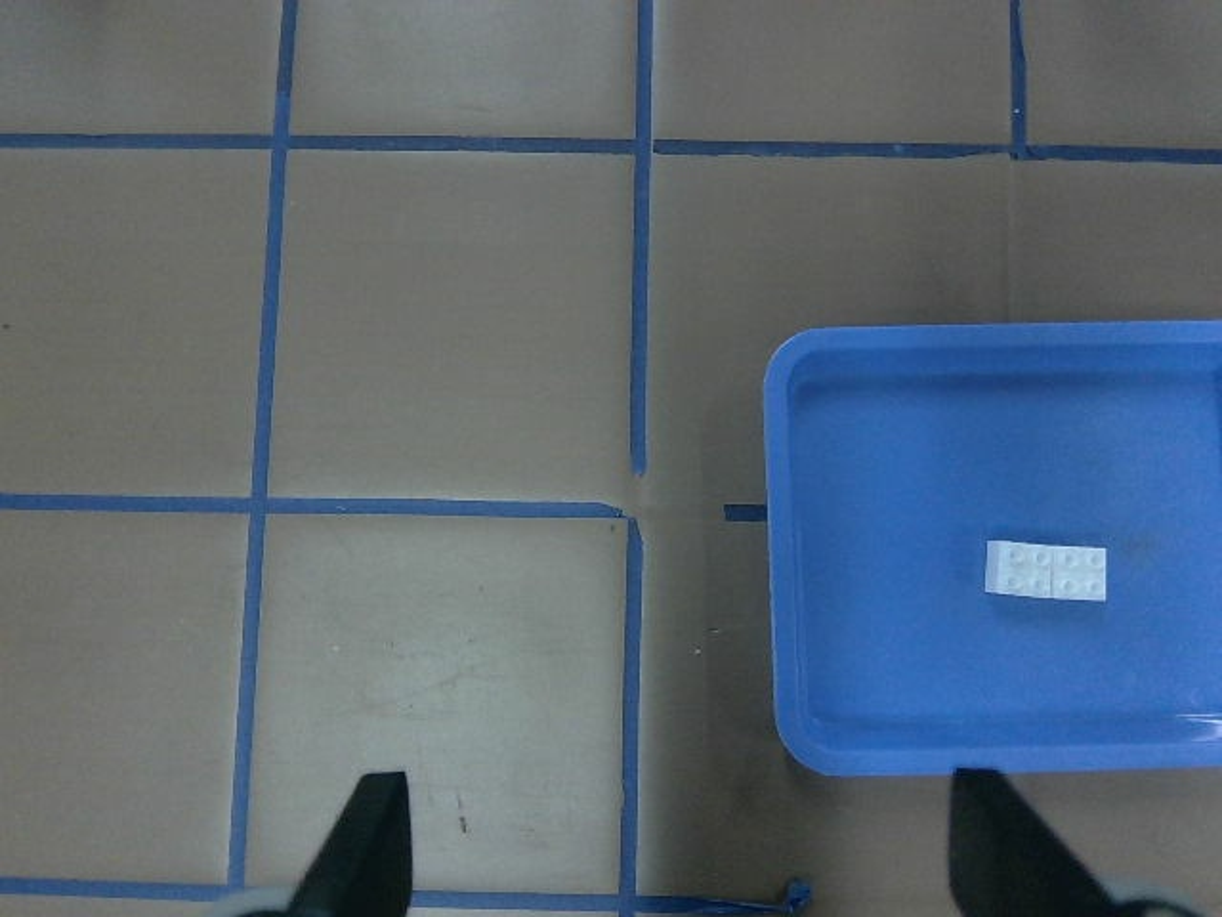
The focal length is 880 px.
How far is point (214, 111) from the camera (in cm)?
59.1
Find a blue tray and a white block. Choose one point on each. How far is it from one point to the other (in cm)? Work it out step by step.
Blue tray: at (923, 444), depth ~ 55.8 cm
White block: at (1020, 568), depth ~ 53.4 cm
Difference across the image ~ 9.1 cm
Depth difference = 55.8 - 53.4 = 2.4 cm
Straight-line distance = sqrt(difference across the image**2 + depth difference**2) = sqrt(9.1**2 + 2.4**2) = 9.4 cm
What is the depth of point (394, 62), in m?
0.593
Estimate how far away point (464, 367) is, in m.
0.573
